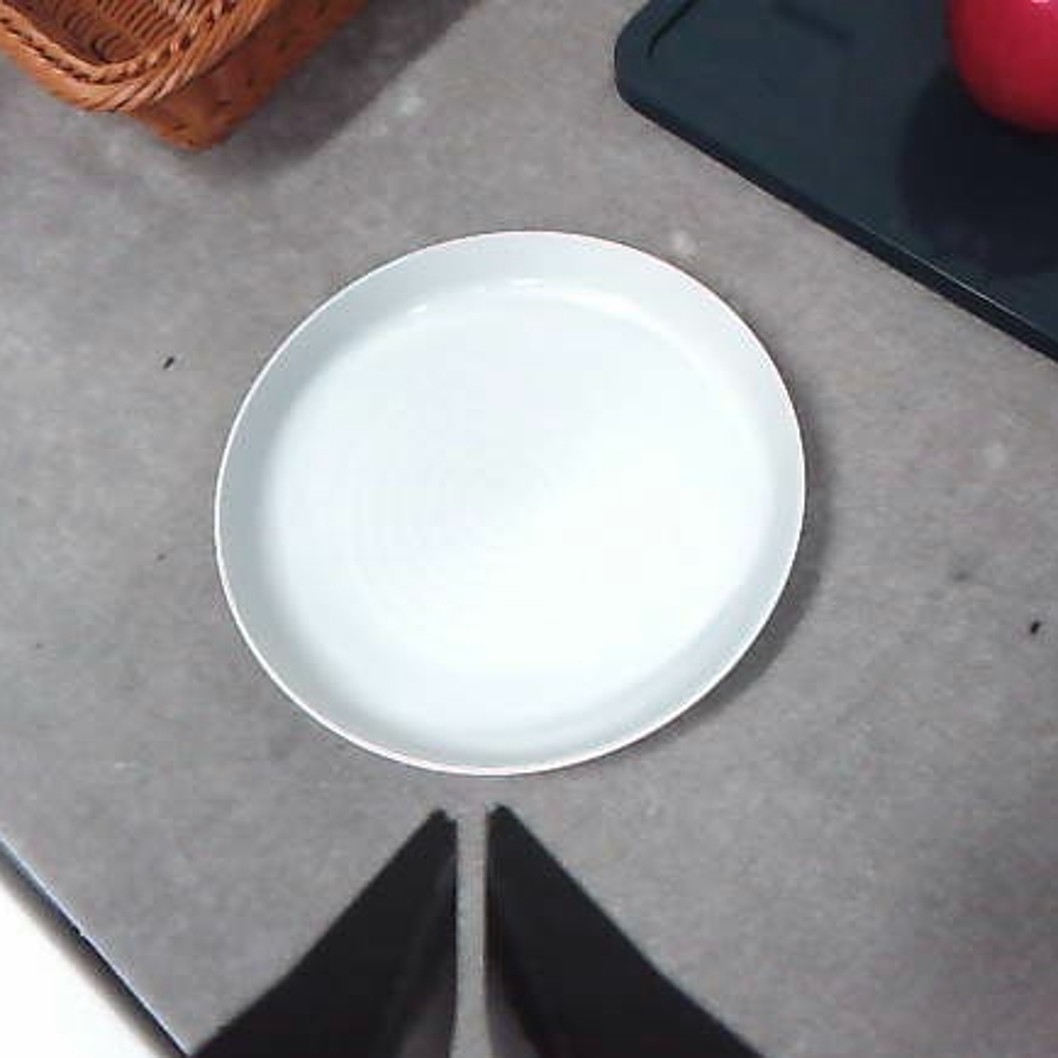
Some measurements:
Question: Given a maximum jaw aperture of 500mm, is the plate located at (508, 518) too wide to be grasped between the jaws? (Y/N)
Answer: N

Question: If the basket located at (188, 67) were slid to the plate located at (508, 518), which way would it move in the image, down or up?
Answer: Down

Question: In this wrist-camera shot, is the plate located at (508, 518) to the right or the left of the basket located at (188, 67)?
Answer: Right

